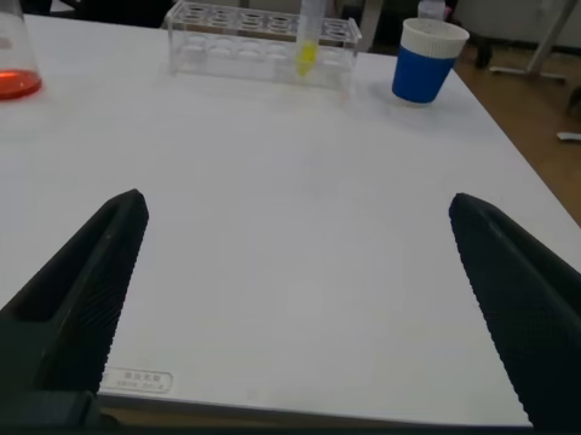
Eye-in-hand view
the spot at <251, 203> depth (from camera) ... 34 cm
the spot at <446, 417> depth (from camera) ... 23 cm
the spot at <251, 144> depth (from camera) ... 41 cm
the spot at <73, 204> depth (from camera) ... 31 cm
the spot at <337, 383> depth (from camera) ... 23 cm
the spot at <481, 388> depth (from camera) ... 25 cm
